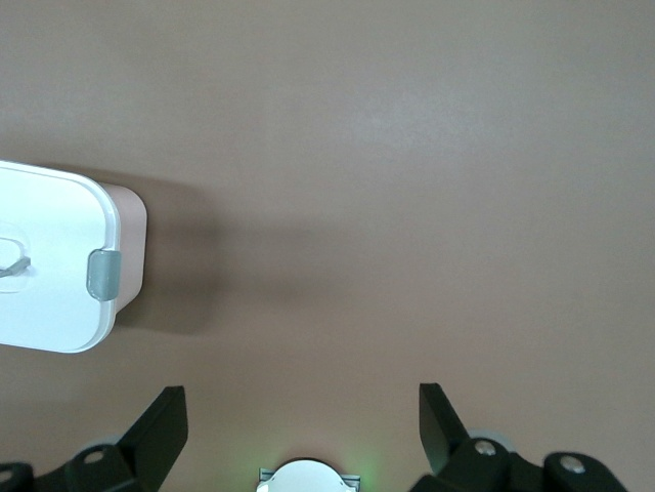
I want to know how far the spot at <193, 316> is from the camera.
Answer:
67.5 cm.
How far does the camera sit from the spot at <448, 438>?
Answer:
11.4 cm.
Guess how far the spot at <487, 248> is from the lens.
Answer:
63.3 cm.
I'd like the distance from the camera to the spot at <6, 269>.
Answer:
49.6 cm.
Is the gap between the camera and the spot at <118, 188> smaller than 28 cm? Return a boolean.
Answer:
False
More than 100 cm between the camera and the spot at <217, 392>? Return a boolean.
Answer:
False
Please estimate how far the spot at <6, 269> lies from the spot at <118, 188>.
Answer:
17.4 cm.
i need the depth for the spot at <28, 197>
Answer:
48.1 cm.
